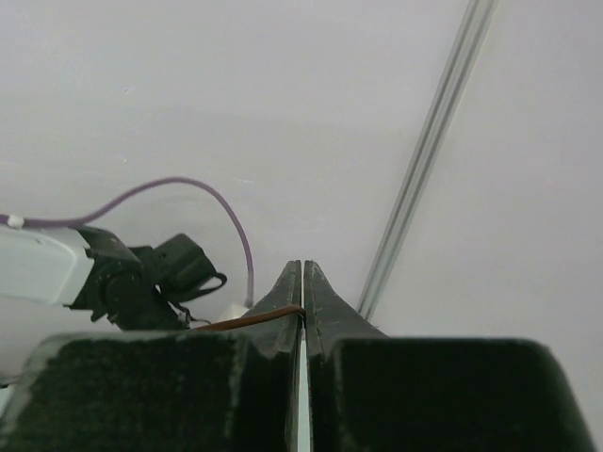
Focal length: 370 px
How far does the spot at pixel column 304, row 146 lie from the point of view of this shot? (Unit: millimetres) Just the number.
595
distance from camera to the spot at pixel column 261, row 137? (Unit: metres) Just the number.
0.561
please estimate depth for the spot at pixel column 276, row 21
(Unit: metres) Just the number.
0.488
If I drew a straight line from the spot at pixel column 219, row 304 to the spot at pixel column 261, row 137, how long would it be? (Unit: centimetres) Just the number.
32.8
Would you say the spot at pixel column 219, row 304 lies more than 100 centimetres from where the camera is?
No.
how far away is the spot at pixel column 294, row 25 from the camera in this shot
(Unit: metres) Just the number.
0.498
